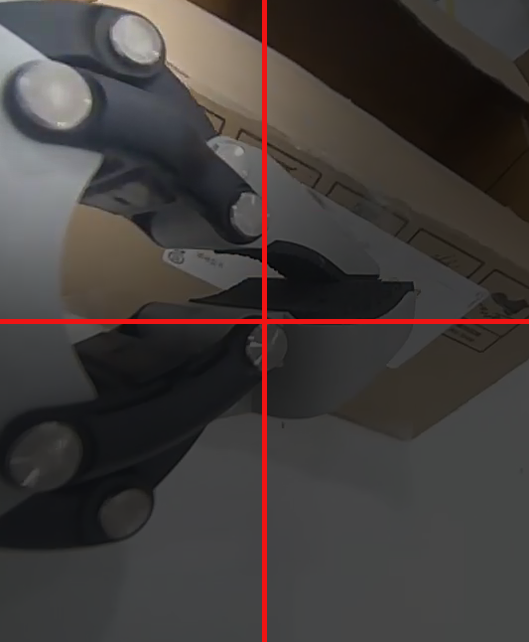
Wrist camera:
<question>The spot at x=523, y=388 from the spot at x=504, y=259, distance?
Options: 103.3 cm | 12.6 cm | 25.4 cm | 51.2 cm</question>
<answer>25.4 cm</answer>
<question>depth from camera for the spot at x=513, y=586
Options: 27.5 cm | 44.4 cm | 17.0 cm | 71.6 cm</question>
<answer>27.5 cm</answer>
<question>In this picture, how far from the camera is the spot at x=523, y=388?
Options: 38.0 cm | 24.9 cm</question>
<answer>38.0 cm</answer>
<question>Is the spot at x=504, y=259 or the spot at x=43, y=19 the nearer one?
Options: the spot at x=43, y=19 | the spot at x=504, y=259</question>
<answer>the spot at x=43, y=19</answer>
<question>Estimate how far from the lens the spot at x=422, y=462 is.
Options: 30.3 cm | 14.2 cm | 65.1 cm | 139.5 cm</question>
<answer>30.3 cm</answer>
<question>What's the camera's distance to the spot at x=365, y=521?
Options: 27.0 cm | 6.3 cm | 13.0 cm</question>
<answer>27.0 cm</answer>
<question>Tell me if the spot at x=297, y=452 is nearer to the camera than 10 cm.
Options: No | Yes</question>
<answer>No</answer>
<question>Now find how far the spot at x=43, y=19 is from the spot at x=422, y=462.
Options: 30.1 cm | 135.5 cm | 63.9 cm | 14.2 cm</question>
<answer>30.1 cm</answer>
